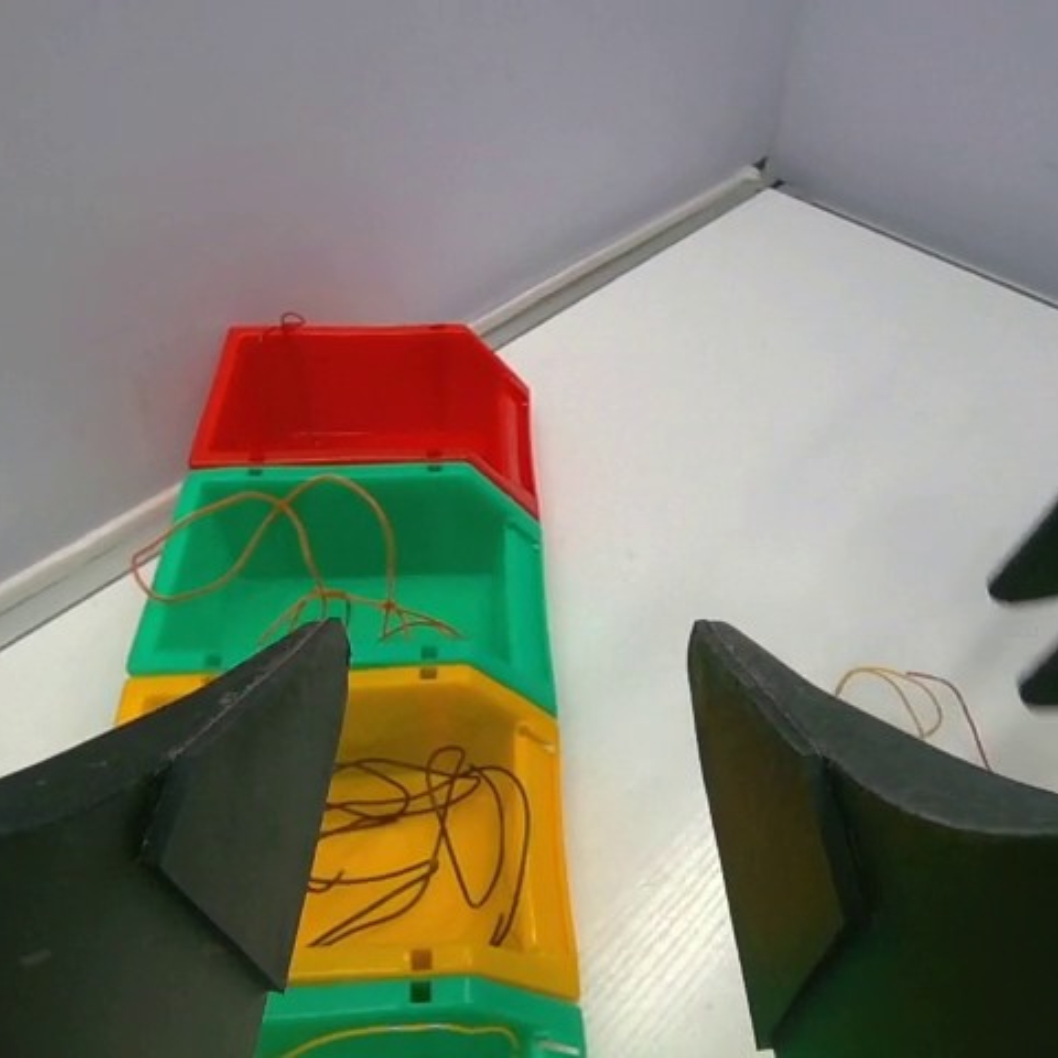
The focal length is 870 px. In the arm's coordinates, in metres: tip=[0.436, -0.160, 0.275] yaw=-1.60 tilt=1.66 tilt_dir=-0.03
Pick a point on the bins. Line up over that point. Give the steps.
Bins: pixel (358, 338)
Where the gripper would land: (523, 997)
Offset right in the picture ≈ -0.104 m
Offset up in the picture ≈ 0.348 m
Picture right, in the arm's axes = (cos(yaw), sin(yaw)) = (cos(-1.60), sin(-1.60)) = (-0.029, -1.000)
Picture up, in the arm's axes = (-sin(yaw), cos(yaw)) = (1.000, -0.029)
Move = offset right * picture right + offset up * picture up = -0.104 * (-0.029, -1.000) + 0.348 * (1.000, -0.029) = (0.351, 0.094) m
Goal = tip + move = (0.436, -0.160) + (0.351, 0.094) = (0.787, -0.066) m
Length of the move = sqrt(0.351^2 + 0.094^2) = 0.363 m
Lined up before moving (within 0.02 m)? 0.363 >= 0.02, so no
